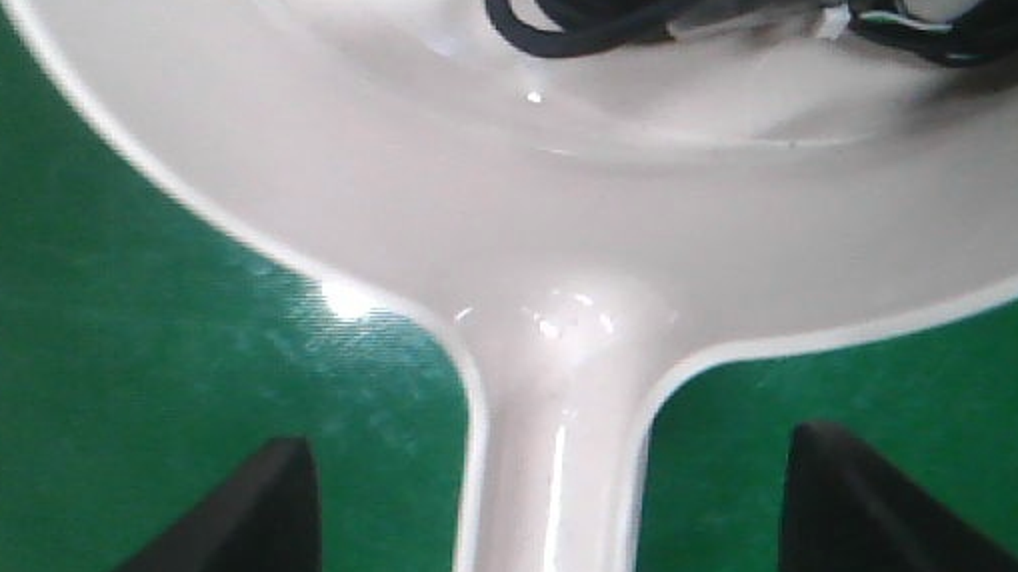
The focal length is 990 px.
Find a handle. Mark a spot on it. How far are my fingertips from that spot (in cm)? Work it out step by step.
Where the fingertips would meet: pixel (553, 497), depth ~ 12.0 cm
Handle: pixel (567, 363), depth ~ 16.4 cm
Forward = object depth - fingertip depth = 16.4 - 12.0 = 4.4 cm
Right of the fingertips ~ 0.2 cm
Down from the fingertips ~ -1.1 cm
Distance = sqrt(forward**2 + right**2 + down**2) = sqrt(4.4**2 + 0.2**2 + (-1.1)**2) = 4.5 cm
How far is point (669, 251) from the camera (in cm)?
17.3
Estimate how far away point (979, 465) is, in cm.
22.2
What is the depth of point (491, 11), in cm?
19.1
